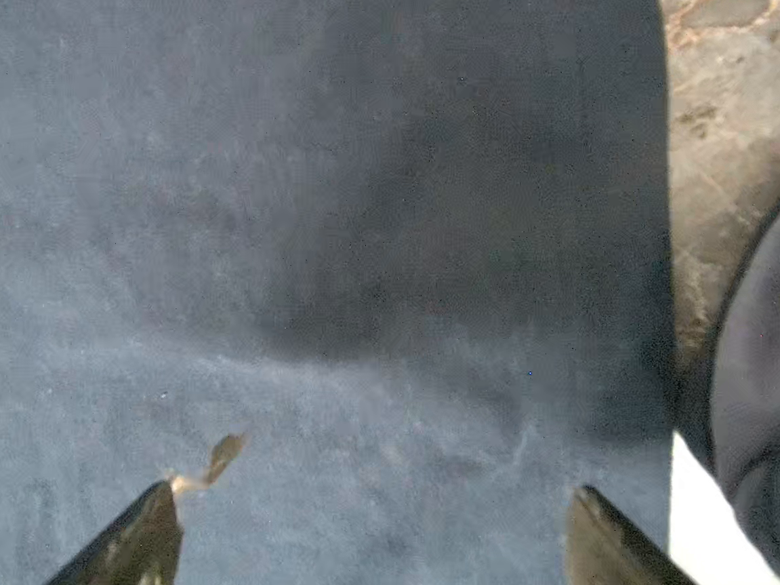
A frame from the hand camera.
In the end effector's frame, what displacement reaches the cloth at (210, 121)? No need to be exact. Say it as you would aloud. four centimetres left, six centimetres up, six centimetres forward
